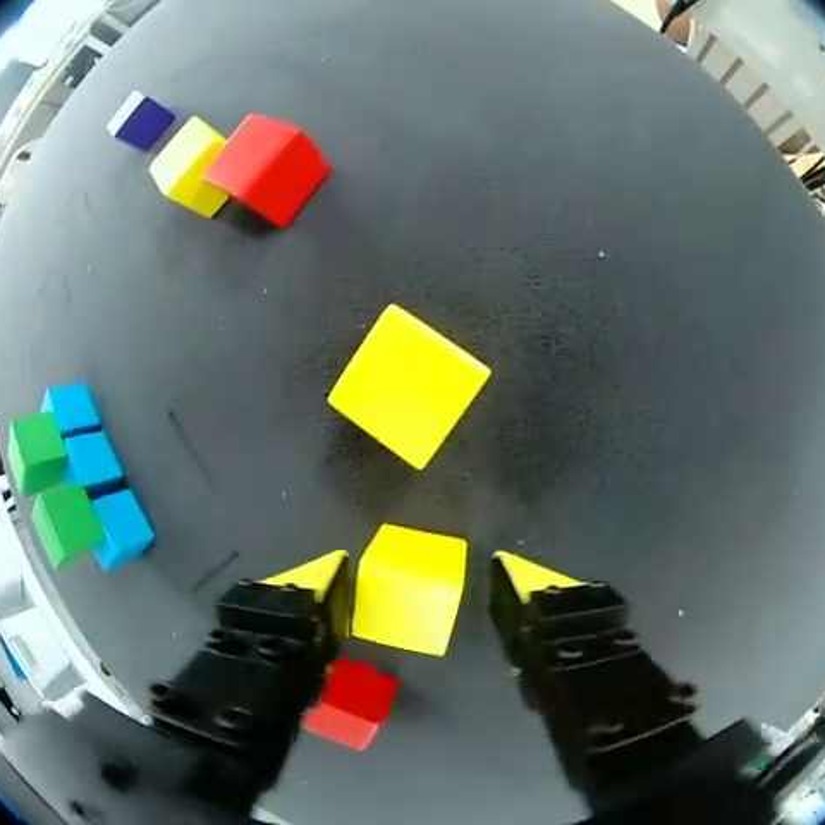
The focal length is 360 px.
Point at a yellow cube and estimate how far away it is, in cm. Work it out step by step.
Position in the image: (409, 382)
Edges: (371, 435), (442, 335)
Size in pixels = √((442 - 371)² + (435 - 335)²) = 123 px
True size ≈ 2.9 cm
Distance from the camera = focal length · true size / size in pixels = 360 · 2.9 / 123 = 8.5 cm
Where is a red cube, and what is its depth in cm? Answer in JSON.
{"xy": [268, 164], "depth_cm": 8.6}
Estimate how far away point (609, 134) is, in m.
0.092
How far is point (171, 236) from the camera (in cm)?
12.6
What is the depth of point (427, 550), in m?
0.107
